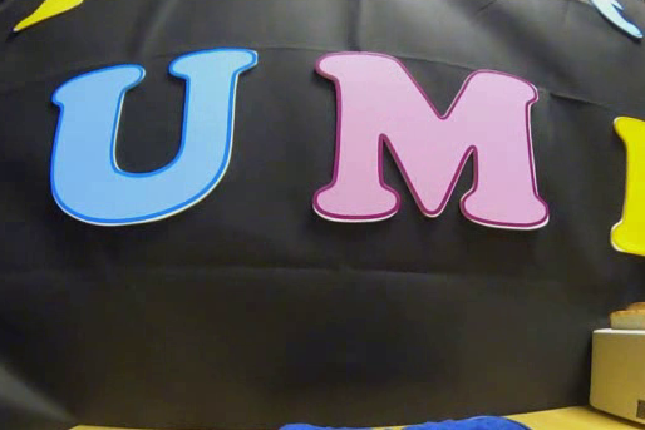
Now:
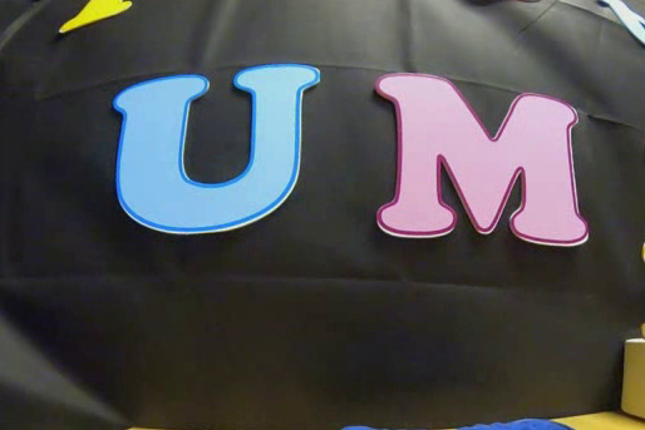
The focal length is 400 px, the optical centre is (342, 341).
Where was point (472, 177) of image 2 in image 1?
[418, 156]
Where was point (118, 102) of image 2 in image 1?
[57, 95]
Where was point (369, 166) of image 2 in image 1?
[307, 149]
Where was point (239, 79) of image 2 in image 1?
[174, 66]
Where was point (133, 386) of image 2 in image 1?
[77, 384]
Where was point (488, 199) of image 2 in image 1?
[436, 180]
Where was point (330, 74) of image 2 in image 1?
[269, 56]
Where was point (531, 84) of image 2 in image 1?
[487, 61]
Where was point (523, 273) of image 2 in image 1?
[476, 260]
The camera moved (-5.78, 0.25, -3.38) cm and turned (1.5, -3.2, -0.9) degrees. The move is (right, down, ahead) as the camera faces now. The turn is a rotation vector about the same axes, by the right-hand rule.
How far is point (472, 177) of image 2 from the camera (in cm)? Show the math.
Same point in image 1: (418, 156)
Lens distortion: too large to triangulate
Depth by eye: about 54.4 cm
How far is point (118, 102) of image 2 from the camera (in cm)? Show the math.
Same point in image 1: (57, 95)
Lens distortion: too large to triangulate
Depth by eye: about 47.9 cm
